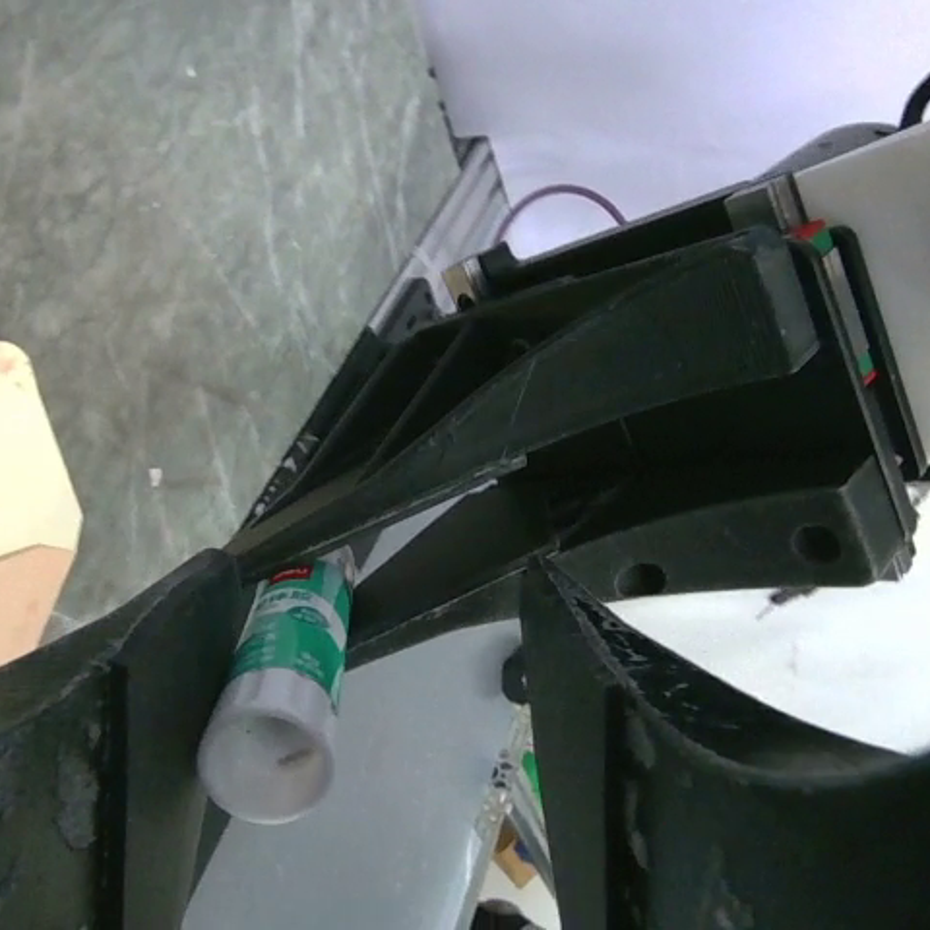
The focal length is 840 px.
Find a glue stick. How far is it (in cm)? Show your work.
Pixel: (268, 737)
Edges: (231, 678), (339, 690)
Size in pixels = √((339 - 231)² + (690 - 678)²) = 109 px
True size ≈ 1.7 cm
Distance from the camera = focal length · true size / size in pixels = 840 · 1.7 / 109 = 13.1 cm
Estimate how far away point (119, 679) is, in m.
0.089
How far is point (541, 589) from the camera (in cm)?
12.3
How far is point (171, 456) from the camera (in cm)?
45.5
